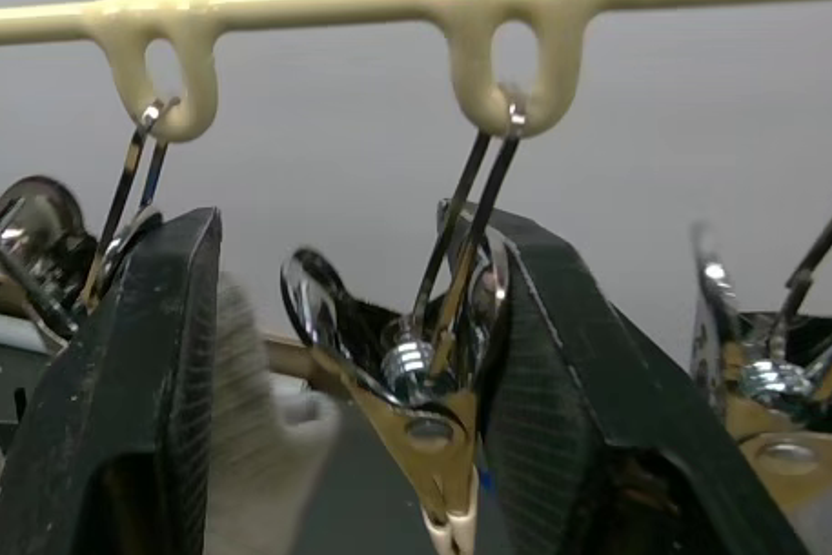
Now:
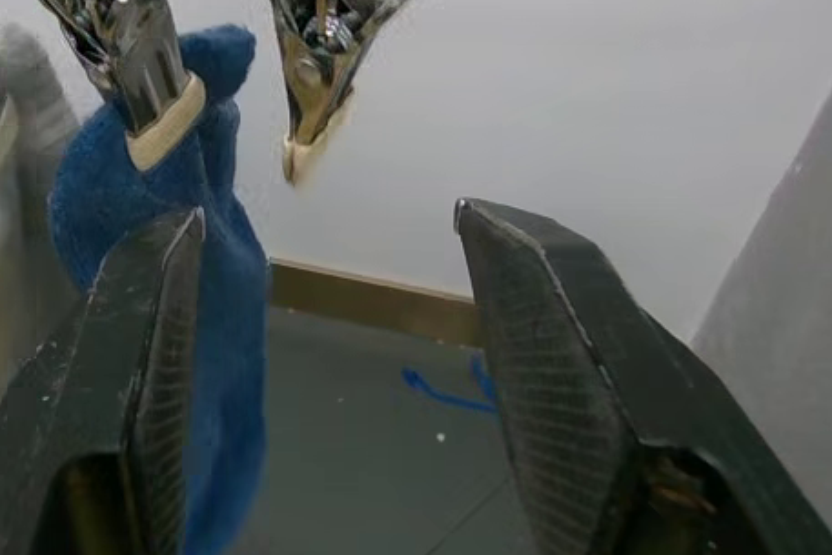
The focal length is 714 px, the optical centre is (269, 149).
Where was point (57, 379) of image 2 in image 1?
on the gripper
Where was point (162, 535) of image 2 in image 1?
on the gripper
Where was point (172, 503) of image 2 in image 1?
on the gripper
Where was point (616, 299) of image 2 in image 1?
on the gripper
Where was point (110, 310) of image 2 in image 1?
on the gripper
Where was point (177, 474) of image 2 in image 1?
on the gripper
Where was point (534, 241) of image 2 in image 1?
on the gripper
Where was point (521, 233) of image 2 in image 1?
on the gripper
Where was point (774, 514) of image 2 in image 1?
on the gripper
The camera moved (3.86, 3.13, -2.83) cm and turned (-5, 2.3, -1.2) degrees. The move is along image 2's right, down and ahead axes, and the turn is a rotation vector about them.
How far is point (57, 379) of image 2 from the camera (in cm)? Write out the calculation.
Match in image 1: it moves with the camera, so can't triangulate
Estimated depth ≈ 6.7 cm
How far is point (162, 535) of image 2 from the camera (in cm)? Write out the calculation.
Match in image 1: it moves with the camera, so can't triangulate
Estimated depth ≈ 7.0 cm
